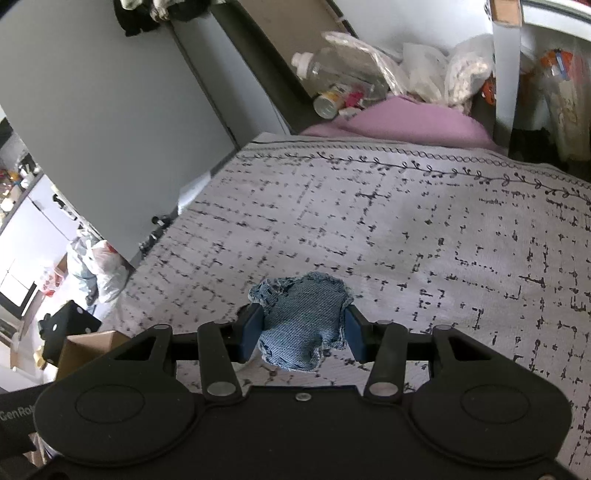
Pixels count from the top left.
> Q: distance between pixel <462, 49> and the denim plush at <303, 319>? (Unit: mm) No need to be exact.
600 millimetres or so.
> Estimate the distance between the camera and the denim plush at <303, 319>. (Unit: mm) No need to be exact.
Its depth is about 129 millimetres.
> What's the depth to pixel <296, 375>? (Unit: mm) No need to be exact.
Maybe 228 millimetres.
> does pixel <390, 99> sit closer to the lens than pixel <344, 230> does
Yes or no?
no
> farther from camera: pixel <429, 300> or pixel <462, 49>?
pixel <462, 49>
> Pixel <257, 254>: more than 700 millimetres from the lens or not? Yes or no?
no
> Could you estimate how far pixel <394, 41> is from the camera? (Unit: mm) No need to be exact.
Looks like 610 millimetres.
